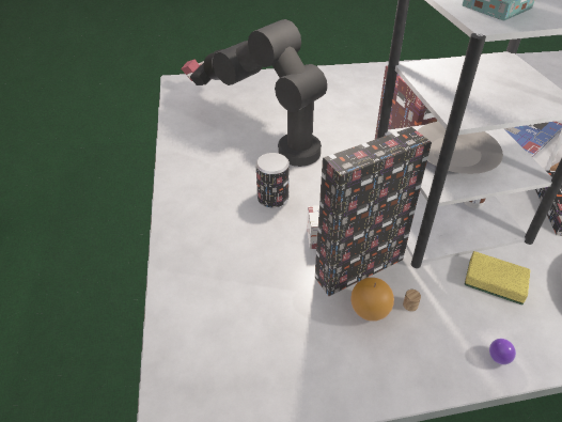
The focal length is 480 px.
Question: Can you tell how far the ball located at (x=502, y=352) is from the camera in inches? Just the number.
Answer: 32.0

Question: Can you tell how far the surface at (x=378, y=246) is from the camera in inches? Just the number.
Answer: 36.2

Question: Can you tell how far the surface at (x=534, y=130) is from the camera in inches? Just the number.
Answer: 51.9

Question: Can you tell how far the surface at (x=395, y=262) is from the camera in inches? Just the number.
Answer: 39.2

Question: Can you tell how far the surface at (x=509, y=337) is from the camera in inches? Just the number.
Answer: 34.4

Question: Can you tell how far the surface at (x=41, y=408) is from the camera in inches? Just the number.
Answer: 58.3

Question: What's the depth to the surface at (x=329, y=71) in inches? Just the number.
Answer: 62.7

